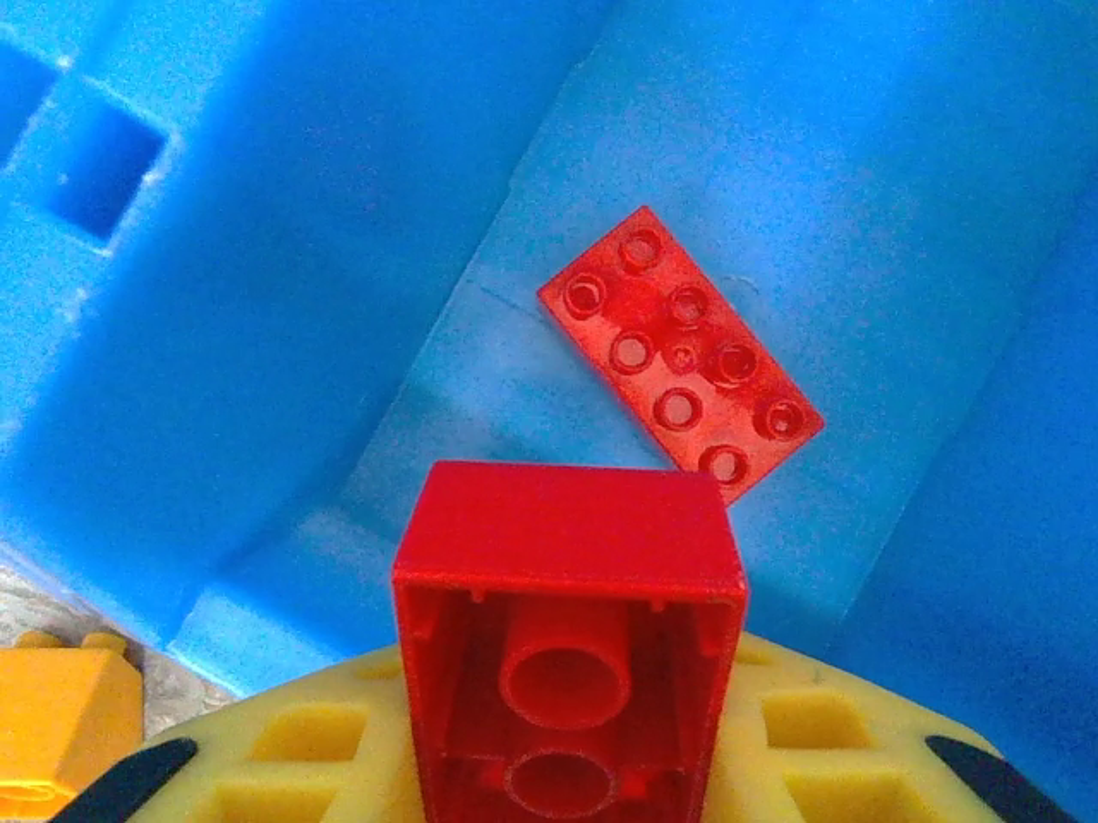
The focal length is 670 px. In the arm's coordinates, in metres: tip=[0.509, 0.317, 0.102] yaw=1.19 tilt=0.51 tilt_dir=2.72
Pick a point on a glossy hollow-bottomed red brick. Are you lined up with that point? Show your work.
Glossy hollow-bottomed red brick: pixel (570, 568)
Going straight down, the gripper lands at: (558, 665)
Error right in the image ≈ 0.000 m
Error up in the image ≈ 0.019 m
Image right, in the arm's axes = (cos(yaw), sin(yaw)) = (cos(1.19), sin(1.19)) = (0.372, 0.928)
Image up, in the arm's axes = (-sin(yaw), cos(yaw)) = (-0.928, 0.372)
Move = error right × image right + error up × image up = 0.000 × (0.372, 0.928) + 0.019 × (-0.928, 0.372) = (-0.018, 0.007) m
New position = tip + move = (0.509, 0.317) + (-0.018, 0.007) = (0.491, 0.324) m
Length of the move = √((-0.018)² + 0.007²) = 0.019 m
Lined up (within 0.02 m)? 0.019 < 0.02, so yes
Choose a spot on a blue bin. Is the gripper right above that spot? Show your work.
Blue bin: pixel (259, 343)
Going straight down, the gripper lands at: (558, 665)
Error right in the image ≈ -0.039 m
Error up in the image ≈ 0.045 m
Image right, in the arm's axes = (cos(yaw), sin(yaw)) = (cos(1.19), sin(1.19)) = (0.372, 0.928)
Image up, in the arm's axes = (-sin(yaw), cos(yaw)) = (-0.928, 0.372)
Move = error right × image right + error up × image up = -0.039 × (0.372, 0.928) + 0.045 × (-0.928, 0.372) = (-0.056, -0.019) m
New position = tip + move = (0.509, 0.317) + (-0.056, -0.019) = (0.453, 0.298) m
Length of the move = √((-0.056)² + (-0.019)²) = 0.059 m
Lined up (within 0.02 m)? 0.059 ≥ 0.02, so no
